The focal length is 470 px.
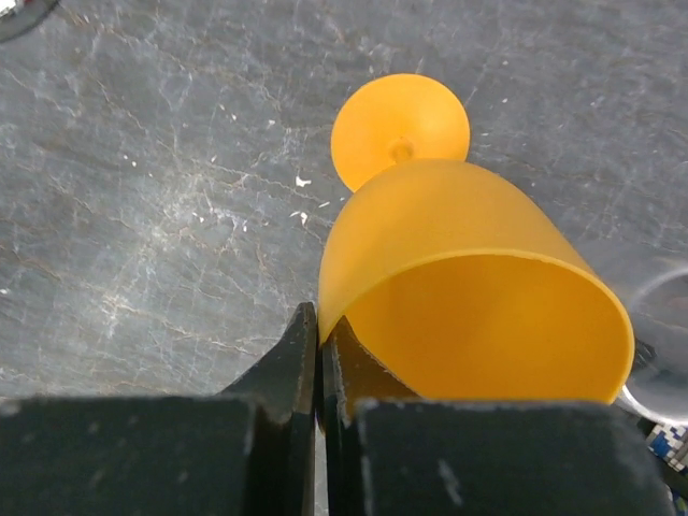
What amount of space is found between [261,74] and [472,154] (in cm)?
15.8

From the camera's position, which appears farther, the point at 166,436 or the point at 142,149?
the point at 142,149

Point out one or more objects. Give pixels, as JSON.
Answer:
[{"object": "yellow wine glass", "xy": [453, 280]}]

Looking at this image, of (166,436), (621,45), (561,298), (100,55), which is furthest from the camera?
(621,45)

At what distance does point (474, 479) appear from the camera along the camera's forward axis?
0.031 m

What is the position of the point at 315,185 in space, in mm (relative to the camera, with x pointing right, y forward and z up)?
(-20, 328, 51)

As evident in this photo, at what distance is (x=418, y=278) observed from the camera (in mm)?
171

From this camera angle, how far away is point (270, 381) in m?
0.085

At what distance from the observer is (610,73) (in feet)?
1.099

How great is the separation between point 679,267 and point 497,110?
0.198 metres

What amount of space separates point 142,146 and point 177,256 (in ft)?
0.263

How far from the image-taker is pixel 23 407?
3.3 cm

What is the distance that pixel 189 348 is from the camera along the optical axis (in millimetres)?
333

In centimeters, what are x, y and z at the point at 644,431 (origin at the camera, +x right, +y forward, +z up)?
(19.3, 30.4, -11.2)

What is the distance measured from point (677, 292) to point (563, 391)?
3.13 inches

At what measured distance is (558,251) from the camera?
104 millimetres

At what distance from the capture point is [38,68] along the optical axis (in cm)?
30.8

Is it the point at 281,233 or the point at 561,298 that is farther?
the point at 281,233
